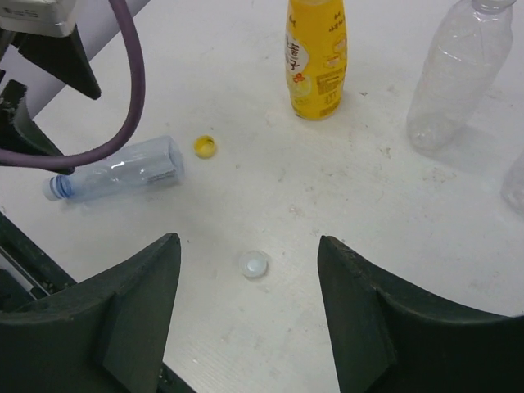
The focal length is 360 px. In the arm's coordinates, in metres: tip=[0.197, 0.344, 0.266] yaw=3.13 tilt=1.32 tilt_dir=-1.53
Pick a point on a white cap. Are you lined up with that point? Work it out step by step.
White cap: pixel (254, 259)
Where the gripper would land if lowered vertically: (300, 316)
Gap right in the picture ≈ -0.050 m
Gap up in the picture ≈ 0.063 m
Picture right, in the arm's axes = (cos(yaw), sin(yaw)) = (cos(3.13), sin(3.13)) = (-1.000, 0.012)
Picture up, in the arm's axes = (-sin(yaw), cos(yaw)) = (-0.012, -1.000)
Move = gap right · picture right + gap up · picture up = -0.050 · (-1.000, 0.012) + 0.063 · (-0.012, -1.000) = (0.049, -0.064) m
New position = tip + move = (0.197, 0.344) + (0.049, -0.064) = (0.246, 0.280) m
Length of the move = √(0.049² + (-0.064)²) = 0.081 m
Lined up (within 0.02 m)? 0.081 ≥ 0.02, so no
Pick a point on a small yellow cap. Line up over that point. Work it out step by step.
Small yellow cap: pixel (205, 147)
Where the gripper would land if lowered vertically: (300, 316)
Gap right in the picture ≈ -0.118 m
Gap up in the picture ≈ 0.226 m
Picture right, in the arm's axes = (cos(yaw), sin(yaw)) = (cos(3.13), sin(3.13)) = (-1.000, 0.012)
Picture up, in the arm's axes = (-sin(yaw), cos(yaw)) = (-0.012, -1.000)
Move = gap right · picture right + gap up · picture up = -0.118 · (-1.000, 0.012) + 0.226 · (-0.012, -1.000) = (0.115, -0.227) m
New position = tip + move = (0.197, 0.344) + (0.115, -0.227) = (0.312, 0.117) m
Length of the move = √(0.115² + (-0.227)²) = 0.254 m
Lined up before moving (within 0.02 m)? 0.254 ≥ 0.02, so no
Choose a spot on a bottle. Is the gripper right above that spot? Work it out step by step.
Bottle: pixel (473, 38)
Where the gripper would land if lowered vertically: (300, 316)
Gap right in the picture ≈ 0.167 m
Gap up in the picture ≈ 0.194 m
Picture right, in the arm's axes = (cos(yaw), sin(yaw)) = (cos(3.13), sin(3.13)) = (-1.000, 0.012)
Picture up, in the arm's axes = (-sin(yaw), cos(yaw)) = (-0.012, -1.000)
Move = gap right · picture right + gap up · picture up = 0.167 · (-1.000, 0.012) + 0.194 · (-0.012, -1.000) = (-0.169, -0.192) m
New position = tip + move = (0.197, 0.344) + (-0.169, -0.192) = (0.028, 0.152) m
Length of the move = √((-0.169)² + (-0.192)²) = 0.256 m
Lined up (within 0.02 m)? 0.256 ≥ 0.02, so no
